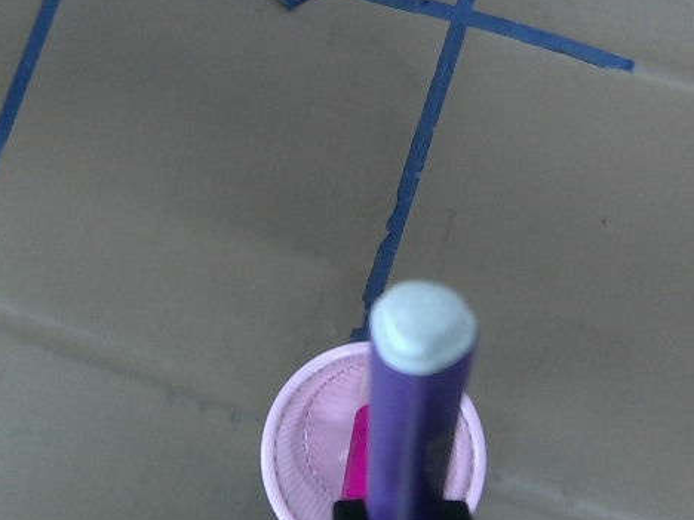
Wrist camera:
Input: If you measured from the camera, would the spot at (49, 15) or the spot at (332, 451) be closer?
a: the spot at (49, 15)
b: the spot at (332, 451)
Output: b
Input: Find the depth of the spot at (212, 144).
a: 22.9 inches
b: 15.7 inches
Output: b
Input: What's the camera's distance to the spot at (577, 510)?
a: 23.2 inches
b: 5.0 inches
c: 8.3 inches
d: 13.9 inches
Output: d
Input: Let me know the depth of the spot at (626, 294).
a: 14.6 inches
b: 20.9 inches
c: 42.9 inches
d: 29.9 inches
Output: a
Input: What's the z-distance of the spot at (660, 434) from the camera?
a: 6.8 inches
b: 14.0 inches
c: 4.7 inches
d: 9.8 inches
Output: b
Input: In this picture, how far from the camera is the spot at (28, 313)?
a: 15.4 inches
b: 24.6 inches
Output: a
